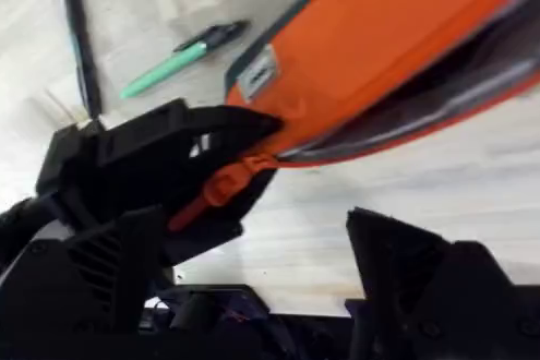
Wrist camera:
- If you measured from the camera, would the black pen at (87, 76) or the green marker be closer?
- the green marker
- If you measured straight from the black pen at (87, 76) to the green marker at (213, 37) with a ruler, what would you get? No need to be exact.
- 6 in
